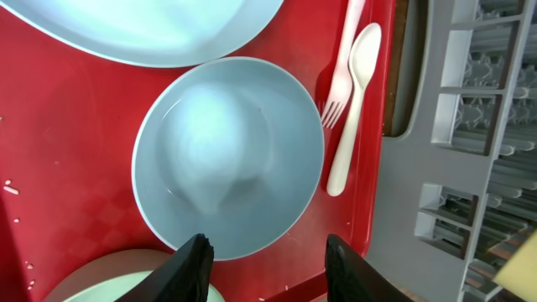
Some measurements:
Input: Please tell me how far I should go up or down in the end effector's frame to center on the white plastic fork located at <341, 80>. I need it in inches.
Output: up 1.0 inches
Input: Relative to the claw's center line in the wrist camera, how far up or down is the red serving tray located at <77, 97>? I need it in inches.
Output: up 1.3 inches
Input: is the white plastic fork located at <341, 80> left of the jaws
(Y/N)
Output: N
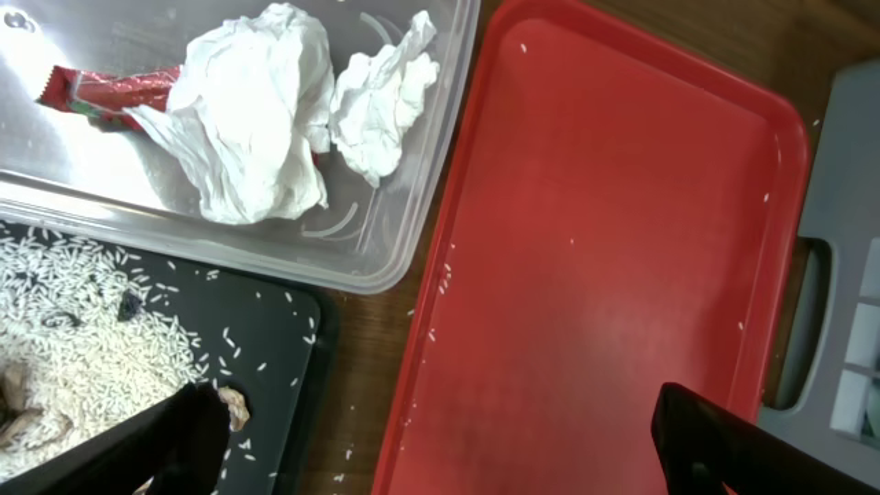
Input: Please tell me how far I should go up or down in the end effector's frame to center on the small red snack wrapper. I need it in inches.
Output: up 1.7 inches
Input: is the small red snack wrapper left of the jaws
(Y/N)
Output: Y
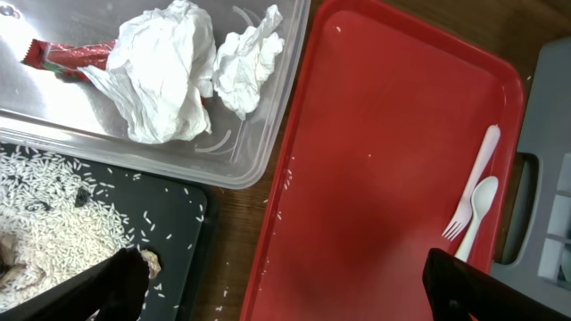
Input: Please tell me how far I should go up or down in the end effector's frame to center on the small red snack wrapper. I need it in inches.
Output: up 1.8 inches
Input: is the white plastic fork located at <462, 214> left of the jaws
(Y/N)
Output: N
